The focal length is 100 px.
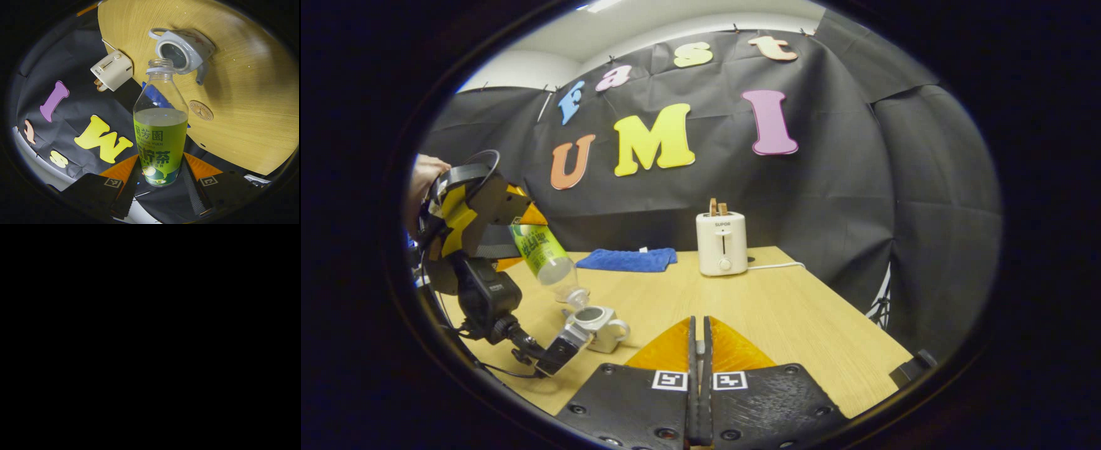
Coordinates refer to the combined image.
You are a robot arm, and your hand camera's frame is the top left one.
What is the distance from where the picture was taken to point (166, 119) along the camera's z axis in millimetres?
81

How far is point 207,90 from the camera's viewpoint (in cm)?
20.3

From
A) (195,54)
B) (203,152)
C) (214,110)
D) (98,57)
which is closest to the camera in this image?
(195,54)

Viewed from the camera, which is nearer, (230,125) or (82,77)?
(230,125)

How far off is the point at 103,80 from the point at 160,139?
0.36m

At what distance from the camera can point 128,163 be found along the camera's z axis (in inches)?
4.12

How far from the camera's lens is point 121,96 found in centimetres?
56.4

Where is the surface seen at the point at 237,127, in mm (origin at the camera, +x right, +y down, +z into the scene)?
(246, 49, 195)

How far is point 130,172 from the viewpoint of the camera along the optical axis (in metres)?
0.09

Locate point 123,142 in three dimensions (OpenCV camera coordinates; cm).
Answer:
(-17.3, 21.7, 59.9)

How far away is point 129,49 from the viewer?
0.30m

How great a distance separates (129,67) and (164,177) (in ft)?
1.38

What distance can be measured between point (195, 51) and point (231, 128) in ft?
0.93

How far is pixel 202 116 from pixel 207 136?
0.19 meters

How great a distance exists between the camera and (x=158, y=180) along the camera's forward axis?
4.07 inches

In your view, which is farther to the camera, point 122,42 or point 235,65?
point 122,42

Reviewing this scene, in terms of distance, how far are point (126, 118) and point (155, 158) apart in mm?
512

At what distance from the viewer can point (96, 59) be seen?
1.630ft

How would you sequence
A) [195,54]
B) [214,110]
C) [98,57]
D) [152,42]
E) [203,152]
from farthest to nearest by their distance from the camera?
[203,152], [98,57], [214,110], [152,42], [195,54]

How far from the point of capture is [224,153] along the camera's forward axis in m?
0.40

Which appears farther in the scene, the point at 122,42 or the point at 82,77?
the point at 82,77

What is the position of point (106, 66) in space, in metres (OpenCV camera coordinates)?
(-0.174, -0.201, 0.329)

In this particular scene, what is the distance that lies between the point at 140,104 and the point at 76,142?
73.8 centimetres
